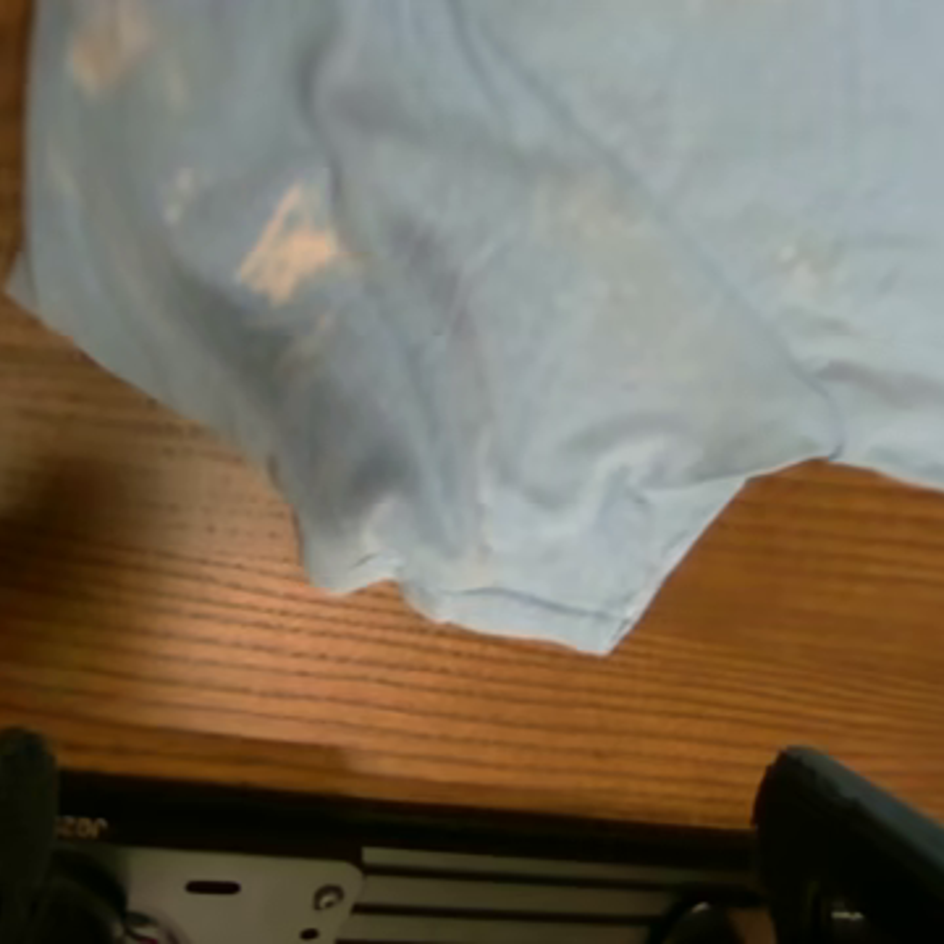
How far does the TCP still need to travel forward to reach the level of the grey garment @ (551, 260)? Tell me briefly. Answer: Roughly 5.2 in ahead of the tips.
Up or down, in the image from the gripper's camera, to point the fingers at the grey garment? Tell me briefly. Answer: It's up.
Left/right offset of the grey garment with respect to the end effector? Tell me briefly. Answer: 1.3 in to the right, approximately.
